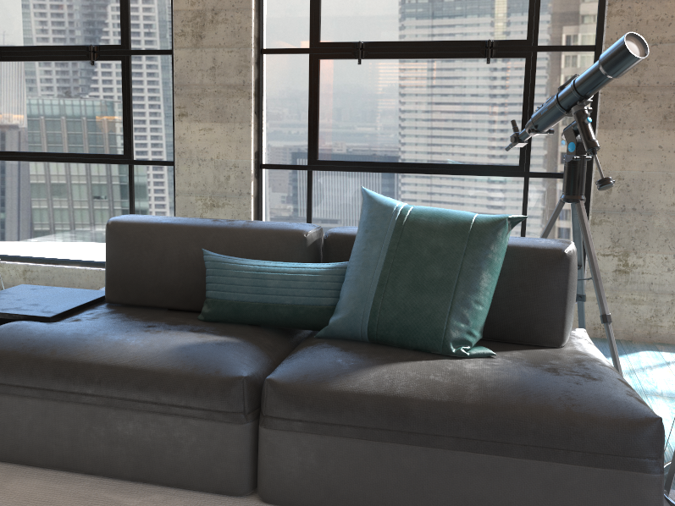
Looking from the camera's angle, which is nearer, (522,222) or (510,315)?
(510,315)

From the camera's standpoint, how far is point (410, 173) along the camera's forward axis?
4014 mm

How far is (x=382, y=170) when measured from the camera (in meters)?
4.04

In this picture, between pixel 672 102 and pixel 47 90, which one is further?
pixel 47 90

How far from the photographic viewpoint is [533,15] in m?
3.75

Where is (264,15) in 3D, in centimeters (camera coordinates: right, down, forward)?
(-40, -129, 406)

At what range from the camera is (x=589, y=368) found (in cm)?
210

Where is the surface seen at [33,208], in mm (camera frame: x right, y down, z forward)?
(-1875, -274, 4580)

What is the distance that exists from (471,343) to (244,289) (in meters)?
0.75

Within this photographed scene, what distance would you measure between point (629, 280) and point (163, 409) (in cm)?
259

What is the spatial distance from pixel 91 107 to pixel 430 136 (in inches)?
78.8

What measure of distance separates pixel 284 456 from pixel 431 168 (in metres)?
2.29

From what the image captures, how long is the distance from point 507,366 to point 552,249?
47cm

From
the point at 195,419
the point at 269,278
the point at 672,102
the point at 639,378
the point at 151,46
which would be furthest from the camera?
the point at 151,46

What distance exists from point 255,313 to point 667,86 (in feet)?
7.85

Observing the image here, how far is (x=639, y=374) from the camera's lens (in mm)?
3277

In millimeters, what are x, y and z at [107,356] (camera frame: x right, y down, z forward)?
(-671, 302, 2169)

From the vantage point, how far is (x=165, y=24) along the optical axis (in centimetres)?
420

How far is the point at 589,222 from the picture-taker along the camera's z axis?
3.78 meters

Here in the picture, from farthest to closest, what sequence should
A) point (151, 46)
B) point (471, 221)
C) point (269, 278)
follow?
point (151, 46), point (269, 278), point (471, 221)

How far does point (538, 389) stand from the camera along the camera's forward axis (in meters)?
1.93

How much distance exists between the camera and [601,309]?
10.1 ft

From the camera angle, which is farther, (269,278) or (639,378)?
(639,378)
